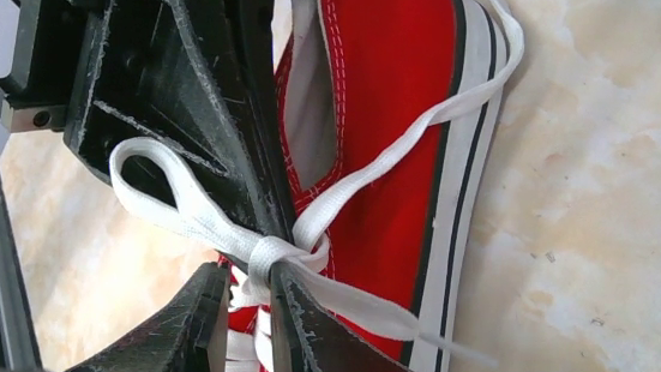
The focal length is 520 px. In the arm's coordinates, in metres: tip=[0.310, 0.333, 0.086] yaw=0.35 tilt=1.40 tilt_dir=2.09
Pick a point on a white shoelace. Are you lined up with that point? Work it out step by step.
White shoelace: pixel (197, 219)
Where the gripper would land if it went straight down: (245, 272)
Offset right in the picture ≈ -0.005 m
Offset up in the picture ≈ 0.015 m
Picture right, in the arm's axes = (cos(yaw), sin(yaw)) = (cos(0.35), sin(0.35)) = (0.939, 0.343)
Picture up, in the arm's axes = (-sin(yaw), cos(yaw)) = (-0.343, 0.939)
Move = offset right × picture right + offset up × picture up = -0.005 × (0.939, 0.343) + 0.015 × (-0.343, 0.939) = (-0.010, 0.012) m
New position = tip + move = (0.310, 0.333) + (-0.010, 0.012) = (0.300, 0.345) m
Distance to move = √((-0.010)² + 0.012²) = 0.016 m
Lined up (within 0.02 m)? 0.016 < 0.02, so yes
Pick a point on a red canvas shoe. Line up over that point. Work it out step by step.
Red canvas shoe: pixel (402, 57)
Where the gripper would land if it went straight down: (245, 272)
Offset right in the picture ≈ 0.046 m
Offset up in the picture ≈ 0.070 m
Picture right, in the arm's axes = (cos(yaw), sin(yaw)) = (cos(0.35), sin(0.35)) = (0.939, 0.343)
Picture up, in the arm's axes = (-sin(yaw), cos(yaw)) = (-0.343, 0.939)
Move = offset right × picture right + offset up × picture up = 0.046 × (0.939, 0.343) + 0.070 × (-0.343, 0.939) = (0.019, 0.082) m
New position = tip + move = (0.310, 0.333) + (0.019, 0.082) = (0.329, 0.415) m
Distance to move = √(0.019² + 0.082²) = 0.084 m
Lined up to begin with (within 0.02 m)? 0.084 ≥ 0.02, so no
